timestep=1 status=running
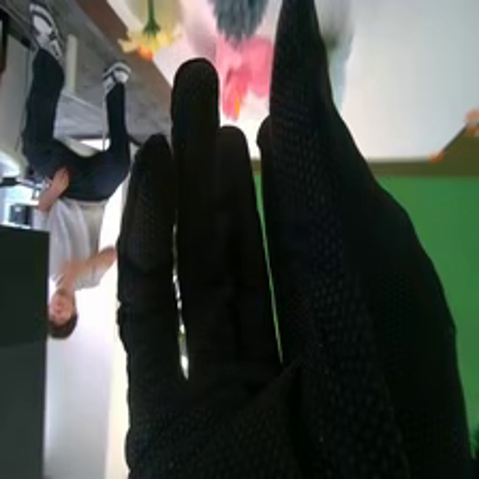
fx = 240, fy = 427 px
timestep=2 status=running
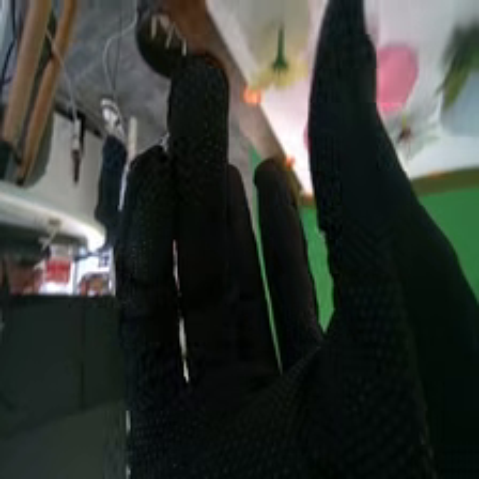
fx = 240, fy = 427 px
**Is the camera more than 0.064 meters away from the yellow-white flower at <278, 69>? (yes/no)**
yes

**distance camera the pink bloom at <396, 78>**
About 0.17 meters.

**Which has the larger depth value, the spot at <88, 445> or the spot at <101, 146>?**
It would be the spot at <101, 146>.

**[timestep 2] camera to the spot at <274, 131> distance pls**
The spot at <274, 131> sits about 0.24 meters away.

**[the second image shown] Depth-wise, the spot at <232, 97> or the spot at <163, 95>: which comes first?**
The spot at <232, 97> is nearer the lens.

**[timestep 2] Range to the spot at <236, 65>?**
Around 0.18 meters.

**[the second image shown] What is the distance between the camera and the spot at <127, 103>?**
Maybe 1.73 meters.

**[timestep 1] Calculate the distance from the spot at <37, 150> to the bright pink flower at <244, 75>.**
1.94 meters

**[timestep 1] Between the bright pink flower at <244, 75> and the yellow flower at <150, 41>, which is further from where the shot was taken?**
The more distant is the bright pink flower.

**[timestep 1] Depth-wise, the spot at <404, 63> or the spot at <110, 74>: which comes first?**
The closer one is the spot at <404, 63>.

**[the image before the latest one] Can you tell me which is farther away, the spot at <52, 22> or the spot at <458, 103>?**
The spot at <52, 22>, I'd say.

